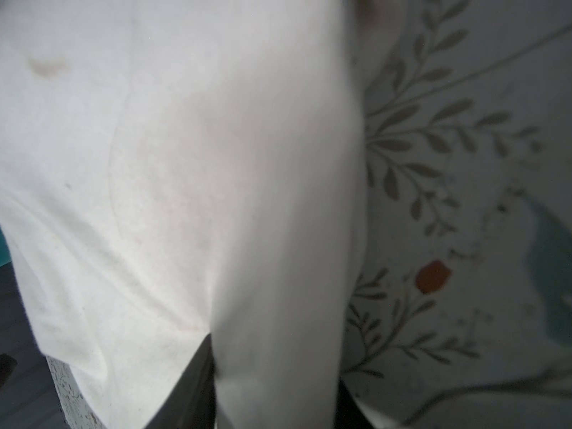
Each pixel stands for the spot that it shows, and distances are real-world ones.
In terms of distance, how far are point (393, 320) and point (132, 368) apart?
11.9 cm

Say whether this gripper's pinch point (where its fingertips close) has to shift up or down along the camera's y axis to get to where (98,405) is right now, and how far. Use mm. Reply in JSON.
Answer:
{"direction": "down", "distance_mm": 67}

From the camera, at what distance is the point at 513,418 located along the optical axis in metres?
0.069

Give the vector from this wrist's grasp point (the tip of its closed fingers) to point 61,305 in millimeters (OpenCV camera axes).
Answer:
(-119, 1, 32)

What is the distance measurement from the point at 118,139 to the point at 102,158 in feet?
0.036

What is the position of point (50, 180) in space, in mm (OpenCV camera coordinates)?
(-89, -12, 82)

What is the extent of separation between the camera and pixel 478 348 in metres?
0.069

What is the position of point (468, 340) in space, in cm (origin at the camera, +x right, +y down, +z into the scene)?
(4.8, 3.1, 6.9)

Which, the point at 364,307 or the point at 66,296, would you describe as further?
the point at 66,296

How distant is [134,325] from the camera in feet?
0.327

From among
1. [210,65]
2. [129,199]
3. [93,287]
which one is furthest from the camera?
[93,287]

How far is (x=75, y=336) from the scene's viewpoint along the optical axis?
0.425ft

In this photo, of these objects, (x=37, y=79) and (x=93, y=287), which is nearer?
(x=37, y=79)

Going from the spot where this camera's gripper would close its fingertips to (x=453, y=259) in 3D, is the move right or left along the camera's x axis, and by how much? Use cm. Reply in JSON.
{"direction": "right", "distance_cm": 5.3}

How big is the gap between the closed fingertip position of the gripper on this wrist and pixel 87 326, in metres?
0.101

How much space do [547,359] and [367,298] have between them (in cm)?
3.9

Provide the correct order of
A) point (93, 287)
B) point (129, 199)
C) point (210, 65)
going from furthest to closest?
1. point (93, 287)
2. point (129, 199)
3. point (210, 65)

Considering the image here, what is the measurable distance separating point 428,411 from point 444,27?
0.098m

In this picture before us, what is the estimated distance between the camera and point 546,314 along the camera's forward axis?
0.198 ft

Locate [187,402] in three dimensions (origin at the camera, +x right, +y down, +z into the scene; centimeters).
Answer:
(-2.6, 4.5, 6.1)

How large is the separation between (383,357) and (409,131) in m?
0.066

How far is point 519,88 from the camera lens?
53 millimetres

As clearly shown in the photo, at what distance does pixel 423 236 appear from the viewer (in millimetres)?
68

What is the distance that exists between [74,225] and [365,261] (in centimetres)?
10.9

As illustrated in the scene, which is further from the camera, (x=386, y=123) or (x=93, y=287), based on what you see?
(x=93, y=287)

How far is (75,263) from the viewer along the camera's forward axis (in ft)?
0.340

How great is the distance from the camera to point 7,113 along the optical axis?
7.5 centimetres
